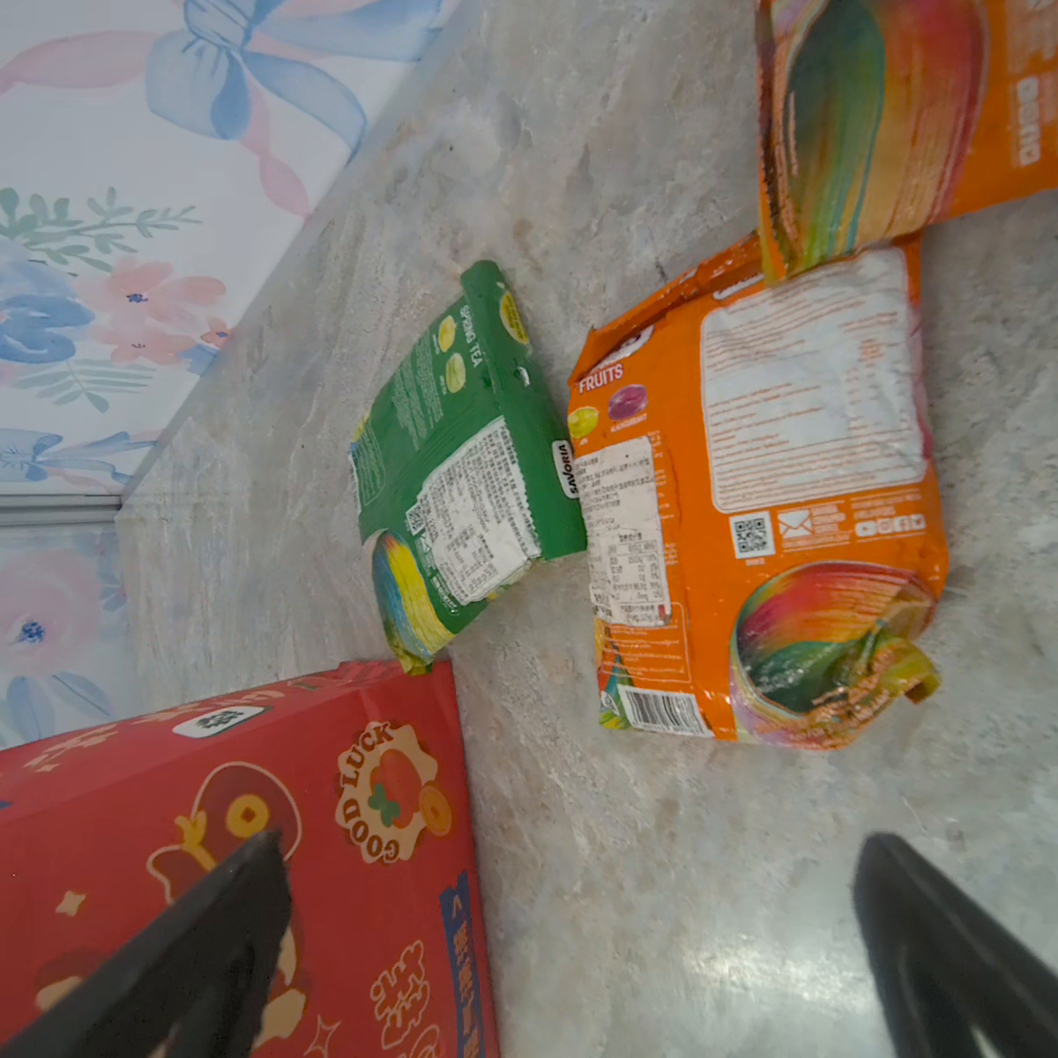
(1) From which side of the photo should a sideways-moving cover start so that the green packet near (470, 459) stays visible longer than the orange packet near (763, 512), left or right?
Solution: right
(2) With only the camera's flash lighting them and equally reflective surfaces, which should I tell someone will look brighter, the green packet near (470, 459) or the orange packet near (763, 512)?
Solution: the orange packet
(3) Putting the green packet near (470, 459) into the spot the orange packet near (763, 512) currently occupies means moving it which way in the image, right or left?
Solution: right
